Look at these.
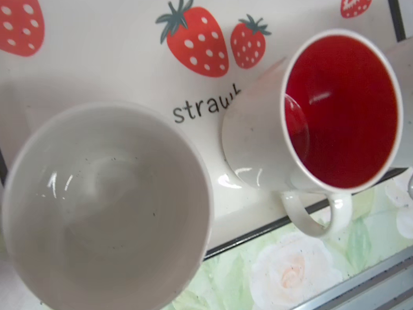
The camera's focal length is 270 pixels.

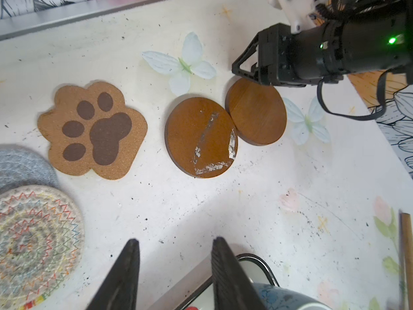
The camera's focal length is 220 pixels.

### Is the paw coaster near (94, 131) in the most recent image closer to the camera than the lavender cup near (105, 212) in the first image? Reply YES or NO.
NO

